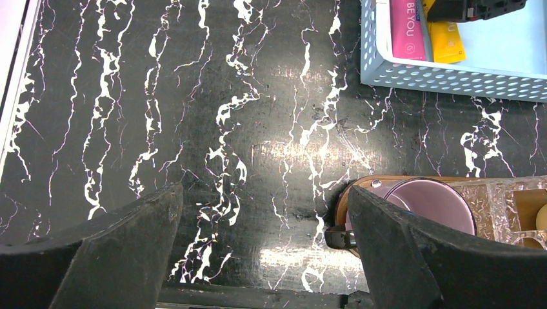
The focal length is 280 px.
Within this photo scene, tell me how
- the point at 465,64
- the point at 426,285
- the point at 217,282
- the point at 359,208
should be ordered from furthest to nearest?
the point at 465,64, the point at 217,282, the point at 359,208, the point at 426,285

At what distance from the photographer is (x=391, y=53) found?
1.211 ft

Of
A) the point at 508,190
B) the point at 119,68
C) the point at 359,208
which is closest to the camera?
the point at 359,208

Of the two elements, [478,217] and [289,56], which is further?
[289,56]

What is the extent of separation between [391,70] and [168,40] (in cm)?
27.7

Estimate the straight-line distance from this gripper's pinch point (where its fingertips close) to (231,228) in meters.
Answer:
0.198

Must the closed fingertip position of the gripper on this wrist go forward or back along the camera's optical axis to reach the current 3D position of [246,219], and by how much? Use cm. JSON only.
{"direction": "forward", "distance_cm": 18.5}

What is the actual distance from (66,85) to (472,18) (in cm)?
47.7

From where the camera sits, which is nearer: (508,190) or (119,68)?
(508,190)

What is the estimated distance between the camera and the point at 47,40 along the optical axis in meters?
0.348

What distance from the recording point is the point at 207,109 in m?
0.349

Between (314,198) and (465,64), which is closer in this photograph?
(314,198)

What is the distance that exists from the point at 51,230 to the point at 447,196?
0.418 metres

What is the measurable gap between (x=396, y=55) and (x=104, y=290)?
40.1 centimetres

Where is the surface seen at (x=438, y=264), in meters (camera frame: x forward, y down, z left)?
(0.071, 0.028, -0.044)

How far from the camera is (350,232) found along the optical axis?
9.51 inches

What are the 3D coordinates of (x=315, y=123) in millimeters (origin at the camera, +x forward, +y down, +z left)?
(355, -43, -60)

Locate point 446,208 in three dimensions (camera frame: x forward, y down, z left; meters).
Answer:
(0.253, 0.047, -0.163)

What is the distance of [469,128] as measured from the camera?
0.368 meters

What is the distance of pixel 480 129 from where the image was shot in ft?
1.210

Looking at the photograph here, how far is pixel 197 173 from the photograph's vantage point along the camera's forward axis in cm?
33.7

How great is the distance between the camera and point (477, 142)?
0.366 m

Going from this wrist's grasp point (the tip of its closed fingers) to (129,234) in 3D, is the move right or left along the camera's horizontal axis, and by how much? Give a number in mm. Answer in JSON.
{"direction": "left", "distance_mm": 44}

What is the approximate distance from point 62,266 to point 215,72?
32.3 cm

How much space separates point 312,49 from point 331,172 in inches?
6.48

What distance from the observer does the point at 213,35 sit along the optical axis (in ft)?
1.189

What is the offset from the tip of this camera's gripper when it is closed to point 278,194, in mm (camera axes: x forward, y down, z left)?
(191, 28, -14)
